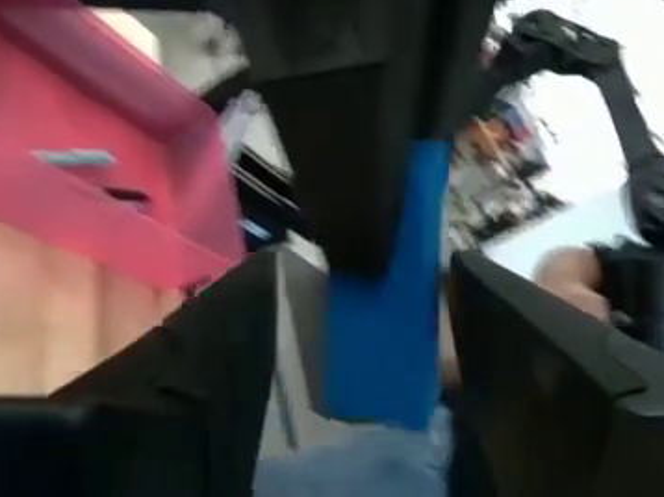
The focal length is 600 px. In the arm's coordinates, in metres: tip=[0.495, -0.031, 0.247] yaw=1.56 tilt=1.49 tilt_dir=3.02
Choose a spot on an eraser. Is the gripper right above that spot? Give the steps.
Eraser: pixel (384, 282)
Where the gripper would land: (375, 281)
Gap right in the image ≈ 0.003 m
Gap up in the image ≈ 0.002 m
Image right, in the arm's axes = (cos(yaw), sin(yaw)) = (cos(1.56), sin(1.56)) = (0.011, 1.000)
Image up, in the arm's axes = (-sin(yaw), cos(yaw)) = (-1.000, 0.011)
Move = gap right × image right + gap up × image up = 0.003 × (0.011, 1.000) + 0.002 × (-1.000, 0.011) = (-0.002, 0.003) m
Target = tip + move = (0.495, -0.031) + (-0.002, 0.003) = (0.493, -0.028) m
Distance to move = √((-0.002)² + 0.003²) = 0.004 m
Lined up (within 0.02 m)? 0.004 < 0.02, so yes
